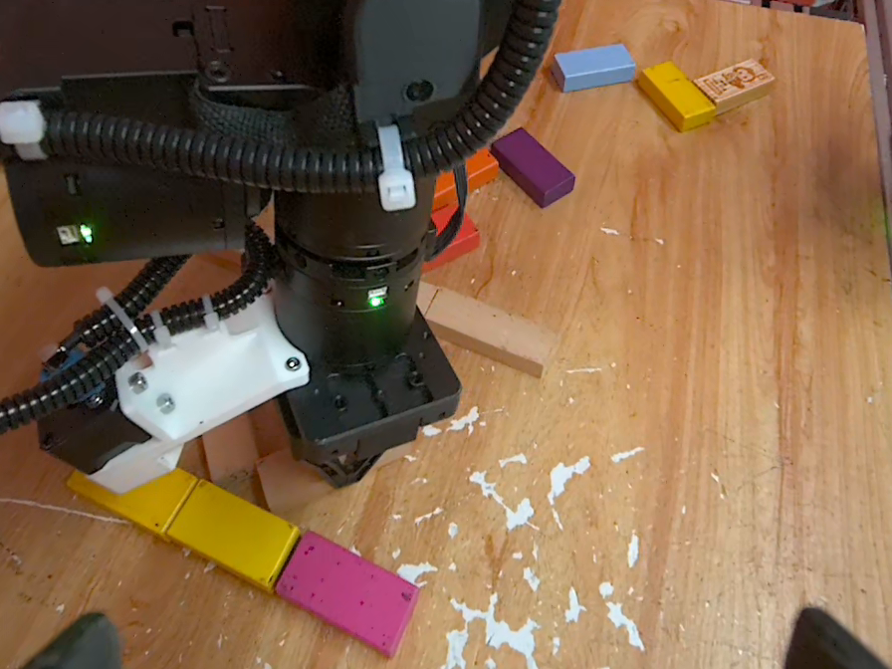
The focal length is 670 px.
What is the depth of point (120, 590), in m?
0.32
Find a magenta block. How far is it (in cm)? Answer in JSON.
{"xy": [347, 585], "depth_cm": 31.0}
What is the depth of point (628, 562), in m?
0.33
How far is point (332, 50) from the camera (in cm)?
18.1
